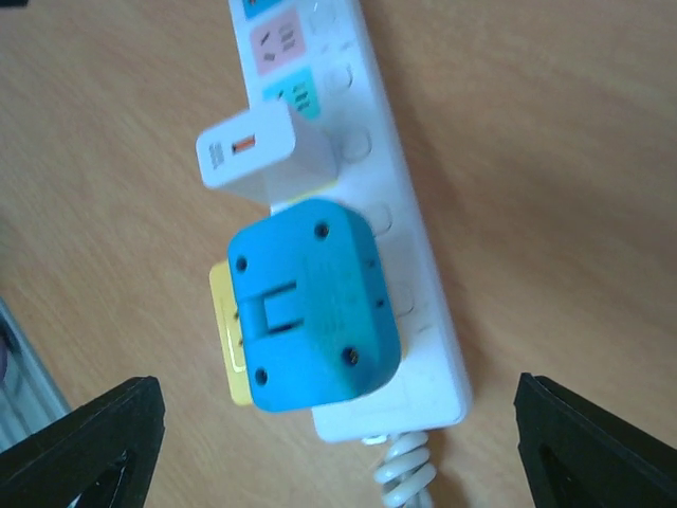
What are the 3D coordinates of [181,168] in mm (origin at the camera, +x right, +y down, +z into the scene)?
(-115, -61, 310)

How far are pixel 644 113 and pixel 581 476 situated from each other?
0.191m

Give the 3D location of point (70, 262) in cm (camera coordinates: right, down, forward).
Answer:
(-22.6, 1.0, 35.1)

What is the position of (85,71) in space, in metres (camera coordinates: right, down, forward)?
(-0.226, -0.162, 0.372)

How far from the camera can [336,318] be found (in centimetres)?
12.6

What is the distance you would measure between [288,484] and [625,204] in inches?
9.28

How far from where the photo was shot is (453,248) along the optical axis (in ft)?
0.729

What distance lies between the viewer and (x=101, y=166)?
348 millimetres

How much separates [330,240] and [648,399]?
16.3cm

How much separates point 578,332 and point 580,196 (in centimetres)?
6.5

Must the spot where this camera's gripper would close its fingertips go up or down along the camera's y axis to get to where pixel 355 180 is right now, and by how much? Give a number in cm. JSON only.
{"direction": "up", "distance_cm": 7.0}

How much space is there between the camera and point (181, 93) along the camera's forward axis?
0.318m

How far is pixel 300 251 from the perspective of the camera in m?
0.135

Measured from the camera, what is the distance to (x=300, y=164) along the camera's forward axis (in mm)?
189

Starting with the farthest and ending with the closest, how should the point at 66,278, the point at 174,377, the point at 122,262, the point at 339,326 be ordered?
the point at 66,278, the point at 122,262, the point at 174,377, the point at 339,326

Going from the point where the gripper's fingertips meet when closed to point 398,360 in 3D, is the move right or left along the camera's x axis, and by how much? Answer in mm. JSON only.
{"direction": "right", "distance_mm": 19}

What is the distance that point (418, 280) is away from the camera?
0.197 m

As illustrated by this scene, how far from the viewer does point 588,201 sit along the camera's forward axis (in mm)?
198

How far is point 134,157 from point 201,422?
0.211 metres

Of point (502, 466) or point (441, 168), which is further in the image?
point (441, 168)

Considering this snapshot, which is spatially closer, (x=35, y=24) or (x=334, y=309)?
(x=334, y=309)

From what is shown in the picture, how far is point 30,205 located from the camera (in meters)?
0.384

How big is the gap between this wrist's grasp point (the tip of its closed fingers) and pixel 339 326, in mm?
32

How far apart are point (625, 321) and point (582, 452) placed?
0.148m

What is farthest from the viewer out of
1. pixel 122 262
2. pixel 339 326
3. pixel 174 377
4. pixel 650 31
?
pixel 122 262

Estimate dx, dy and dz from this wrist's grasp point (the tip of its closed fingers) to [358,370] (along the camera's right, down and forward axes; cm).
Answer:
(0.6, 0.1, 2.6)

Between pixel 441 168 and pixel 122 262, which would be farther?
pixel 122 262
